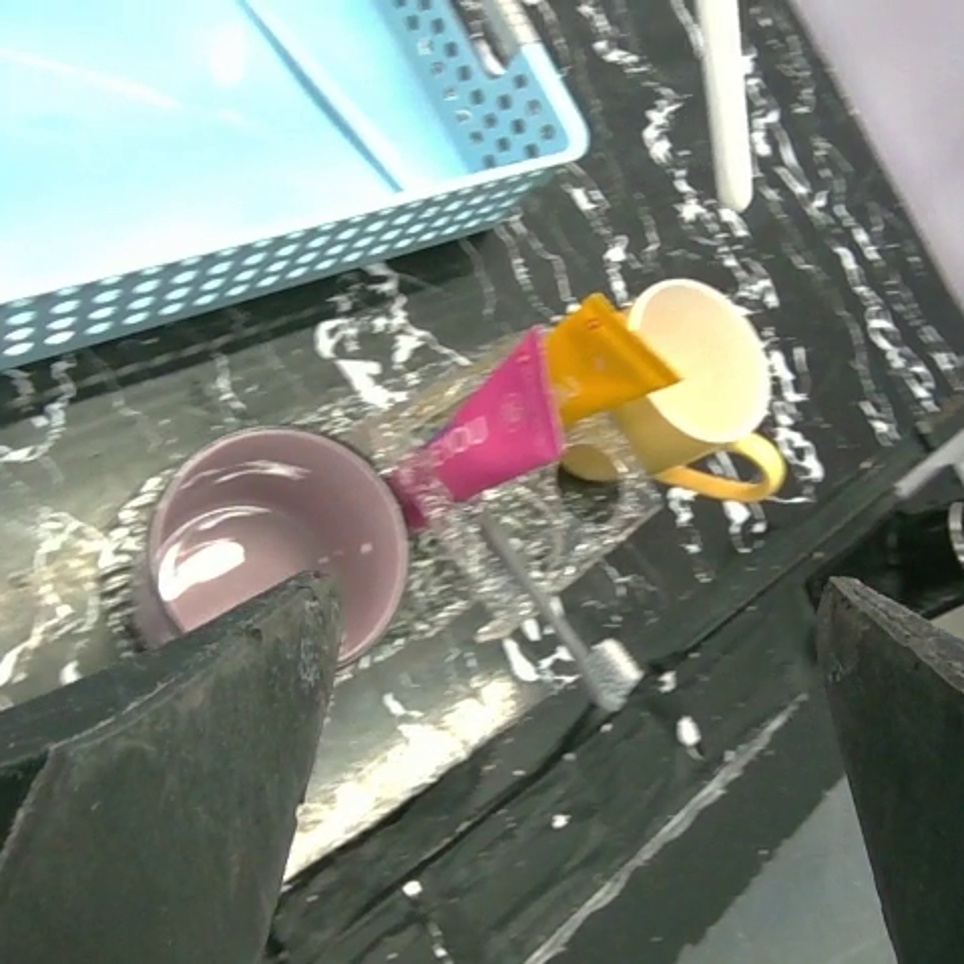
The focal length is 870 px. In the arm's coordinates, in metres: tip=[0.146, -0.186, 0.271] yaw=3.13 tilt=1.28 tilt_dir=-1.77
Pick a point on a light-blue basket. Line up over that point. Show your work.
Light-blue basket: at (123, 161)
Spot straight below the gripper: (247, 715)
Offset right in the picture ≈ -0.088 m
Offset up in the picture ≈ 0.238 m
Picture right, in the arm's axes = (cos(yaw), sin(yaw)) = (cos(3.13), sin(3.13)) = (-1.000, 0.012)
Picture up, in the arm's axes = (-sin(yaw), cos(yaw)) = (-0.012, -1.000)
Move = offset right × picture right + offset up × picture up = -0.088 × (-1.000, 0.012) + 0.238 × (-0.012, -1.000) = (0.085, -0.239) m
Goal = tip + move = (0.146, -0.186) + (0.085, -0.239) = (0.231, -0.425) m
Distance to move = √(0.085² + (-0.239)²) = 0.254 m
Lined up before the move (within 0.02 m)? 0.254 ≥ 0.02, so no
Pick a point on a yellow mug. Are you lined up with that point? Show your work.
Yellow mug: at (695, 420)
Spot straight below the gripper: (247, 715)
Offset right in the picture ≈ 0.162 m
Offset up in the picture ≈ 0.135 m
Picture right, in the arm's axes = (cos(yaw), sin(yaw)) = (cos(3.13), sin(3.13)) = (-1.000, 0.012)
Picture up, in the arm's axes = (-sin(yaw), cos(yaw)) = (-0.012, -1.000)
Move = offset right × picture right + offset up × picture up = 0.162 × (-1.000, 0.012) + 0.135 × (-0.012, -1.000) = (-0.164, -0.133) m
Goal = tip + move = (0.146, -0.186) + (-0.164, -0.133) = (-0.018, -0.319) m
Distance to move = √((-0.164)² + (-0.133)²) = 0.211 m
Lined up (within 0.02 m)? 0.211 ≥ 0.02, so no
